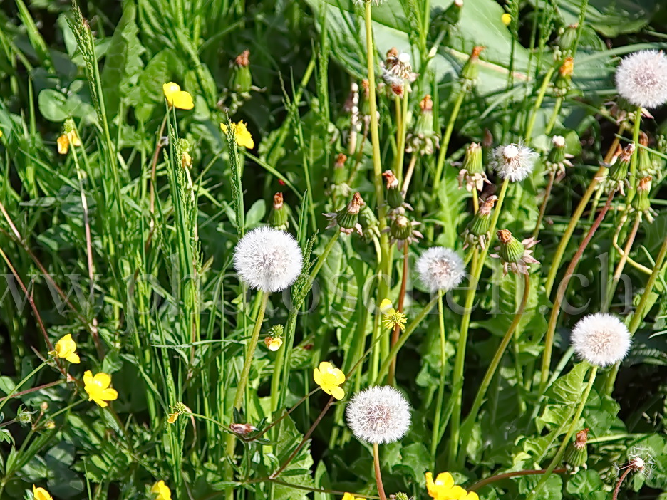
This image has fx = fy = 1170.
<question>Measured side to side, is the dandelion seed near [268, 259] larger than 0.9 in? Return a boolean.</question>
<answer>True</answer>
